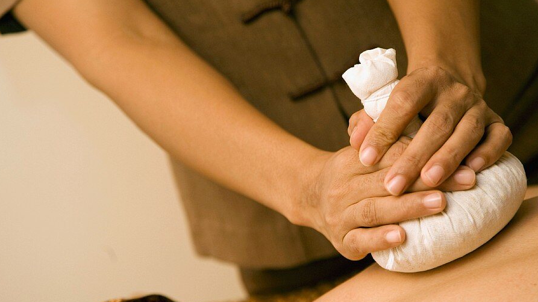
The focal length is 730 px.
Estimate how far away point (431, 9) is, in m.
0.63
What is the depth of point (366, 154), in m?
0.51
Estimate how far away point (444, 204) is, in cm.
48.8
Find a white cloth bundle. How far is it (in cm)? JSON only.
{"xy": [461, 205], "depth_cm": 49.2}
